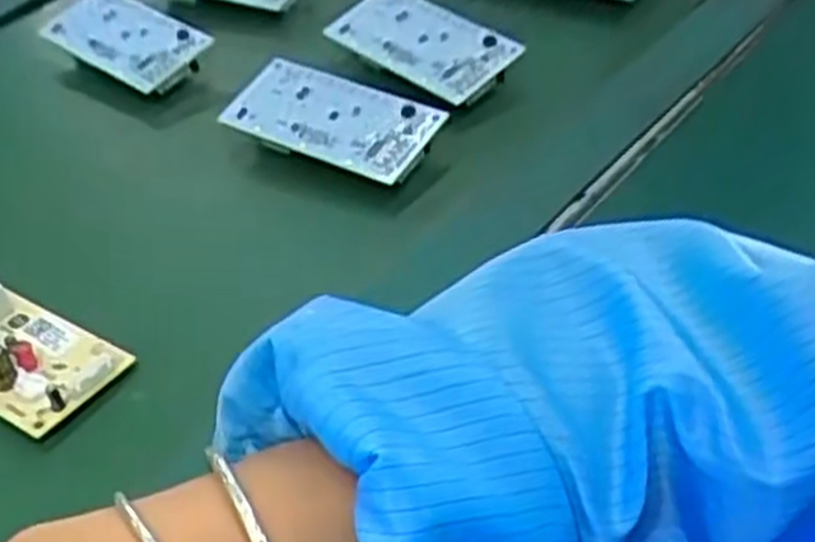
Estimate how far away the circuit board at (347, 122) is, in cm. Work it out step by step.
Endpoints: (241, 91), (425, 152)
Real size ≈ 10.2 cm
Size in pixels = √((425 - 241)² + (152 - 91)²) = 194 px
Focal length ≈ 940 px
Depth = focal length · real size / size in pixels = 940 · 10.2 / 194 = 49.4 cm
